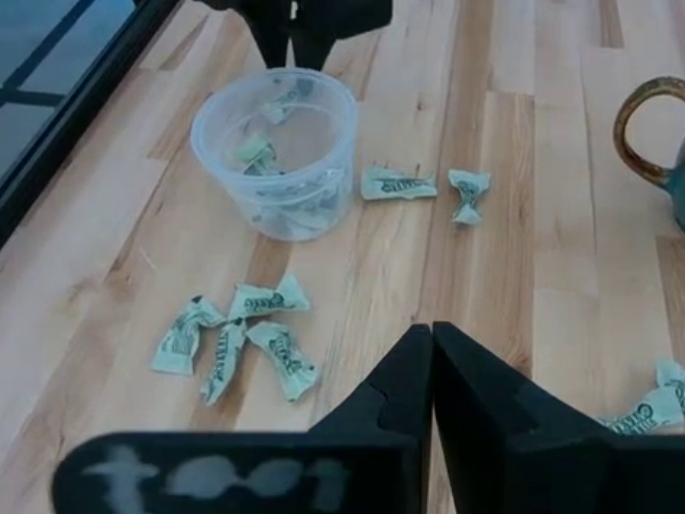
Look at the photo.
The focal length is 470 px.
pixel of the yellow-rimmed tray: not found
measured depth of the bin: 28.4 cm
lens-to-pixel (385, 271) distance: 33.1 cm
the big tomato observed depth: no big tomato visible
